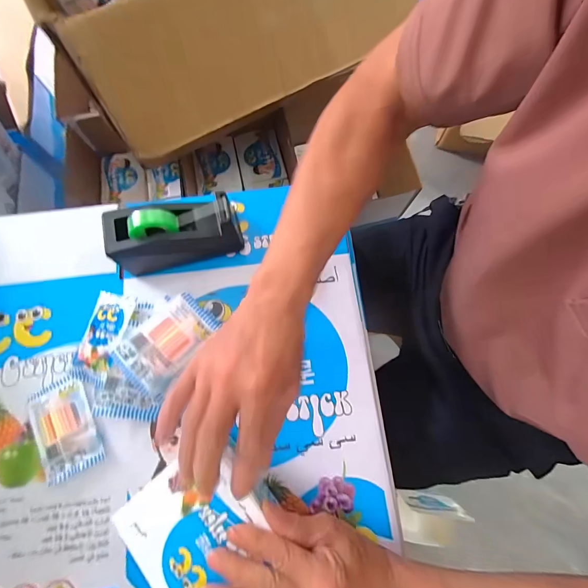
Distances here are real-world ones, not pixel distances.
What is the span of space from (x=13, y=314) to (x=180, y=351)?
0.768ft

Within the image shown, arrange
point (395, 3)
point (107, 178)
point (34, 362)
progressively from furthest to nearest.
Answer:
1. point (107, 178)
2. point (395, 3)
3. point (34, 362)

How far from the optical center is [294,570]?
246 mm

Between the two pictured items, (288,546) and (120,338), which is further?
(120,338)

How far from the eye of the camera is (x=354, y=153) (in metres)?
0.268

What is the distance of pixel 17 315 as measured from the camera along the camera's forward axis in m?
0.381

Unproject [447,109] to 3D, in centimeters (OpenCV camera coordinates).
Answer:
(11.5, -14.0, 23.8)

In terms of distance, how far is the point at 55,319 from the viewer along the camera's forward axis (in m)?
0.382

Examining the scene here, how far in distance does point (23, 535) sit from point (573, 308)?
1.780ft

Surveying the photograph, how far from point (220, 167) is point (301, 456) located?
2.091 feet

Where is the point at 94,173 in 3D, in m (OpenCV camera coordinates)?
(-0.500, -0.302, 0.754)

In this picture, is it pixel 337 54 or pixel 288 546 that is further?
pixel 337 54

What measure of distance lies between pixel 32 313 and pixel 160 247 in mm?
193

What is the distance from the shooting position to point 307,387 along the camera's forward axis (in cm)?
36.8

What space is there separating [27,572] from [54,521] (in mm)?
48

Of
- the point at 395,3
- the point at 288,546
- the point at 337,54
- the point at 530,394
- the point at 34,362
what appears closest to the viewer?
the point at 288,546

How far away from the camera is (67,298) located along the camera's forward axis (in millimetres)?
388

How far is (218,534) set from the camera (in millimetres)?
264

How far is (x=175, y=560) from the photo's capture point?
0.256 metres

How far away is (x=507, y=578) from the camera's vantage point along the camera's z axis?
27.4 centimetres

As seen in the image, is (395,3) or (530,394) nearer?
(530,394)

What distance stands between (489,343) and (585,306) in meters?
0.117

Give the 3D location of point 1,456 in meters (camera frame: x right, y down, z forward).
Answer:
(-0.329, 0.182, 0.339)
